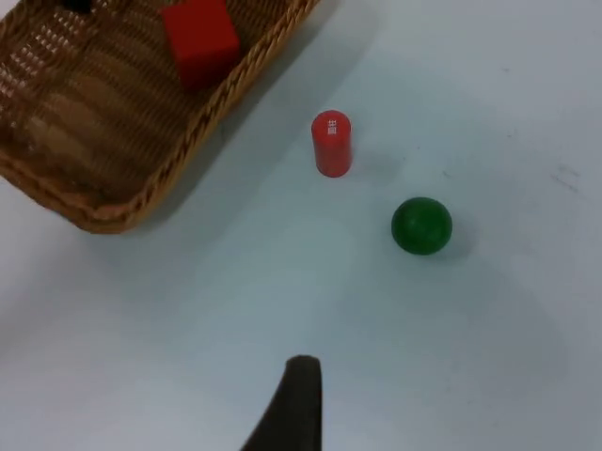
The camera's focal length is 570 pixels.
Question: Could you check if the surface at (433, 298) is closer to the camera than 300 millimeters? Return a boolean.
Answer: False

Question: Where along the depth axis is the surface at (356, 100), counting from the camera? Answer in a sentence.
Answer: In this image, the depth of the surface at (356, 100) is roughly 50.3 centimeters.

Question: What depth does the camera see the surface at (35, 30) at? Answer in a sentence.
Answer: The distance between the lens and the surface at (35, 30) is 51.0 centimeters.

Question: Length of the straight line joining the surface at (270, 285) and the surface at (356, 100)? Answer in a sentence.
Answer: A straight line from the surface at (270, 285) to the surface at (356, 100) would be 18.2 centimeters long.

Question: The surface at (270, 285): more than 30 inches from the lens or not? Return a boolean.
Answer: False

